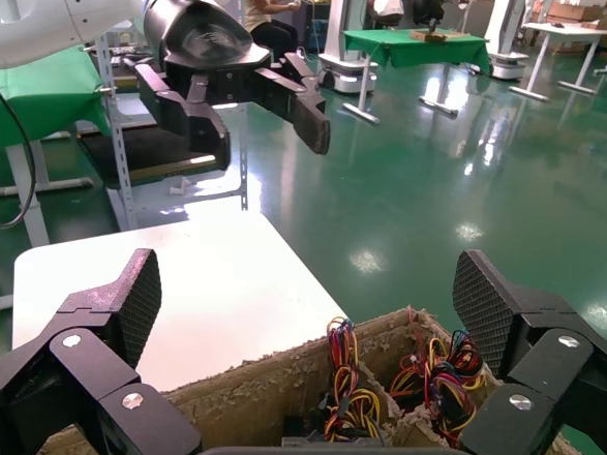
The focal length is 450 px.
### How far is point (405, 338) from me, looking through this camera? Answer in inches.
19.6 in.

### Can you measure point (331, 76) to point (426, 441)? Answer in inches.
144.3 in.

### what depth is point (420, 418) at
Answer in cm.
41.2 cm.

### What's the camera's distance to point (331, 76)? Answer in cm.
377.0 cm.

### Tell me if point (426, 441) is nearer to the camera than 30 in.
Yes.

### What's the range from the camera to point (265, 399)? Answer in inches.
17.0 in.

